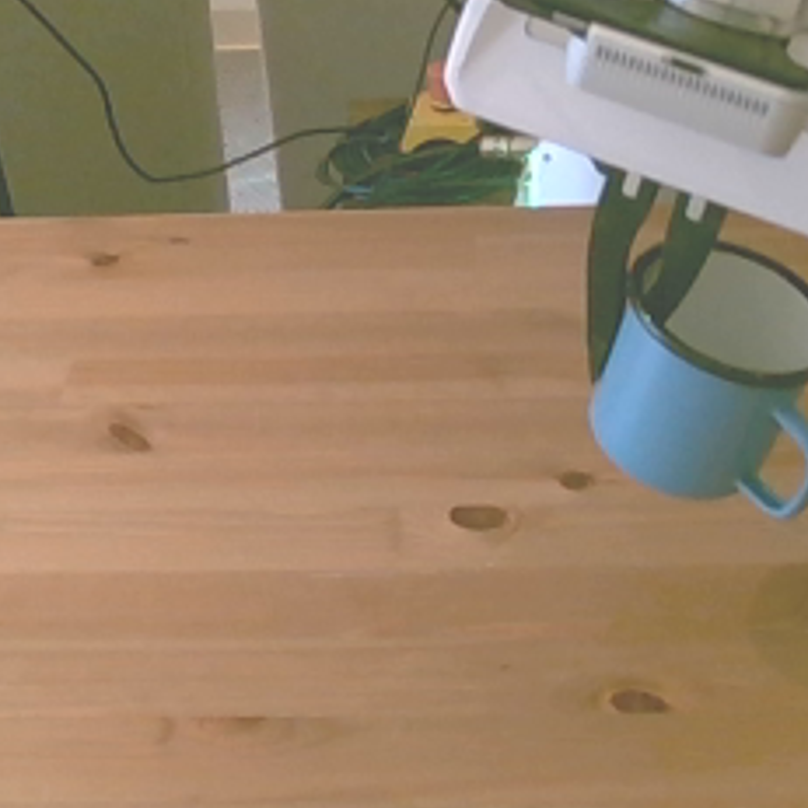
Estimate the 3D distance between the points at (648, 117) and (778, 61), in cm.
5.4
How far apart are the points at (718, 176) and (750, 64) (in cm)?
4.5
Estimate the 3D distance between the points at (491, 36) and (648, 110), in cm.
6.9
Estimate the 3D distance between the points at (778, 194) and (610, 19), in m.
0.093
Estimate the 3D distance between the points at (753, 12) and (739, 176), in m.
0.072
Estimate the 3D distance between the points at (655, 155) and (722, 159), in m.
0.026
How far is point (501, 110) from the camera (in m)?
0.559
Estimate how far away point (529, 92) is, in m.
0.552
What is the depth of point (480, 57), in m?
0.553
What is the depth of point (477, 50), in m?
0.551
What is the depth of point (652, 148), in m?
0.542
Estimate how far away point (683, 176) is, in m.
0.542
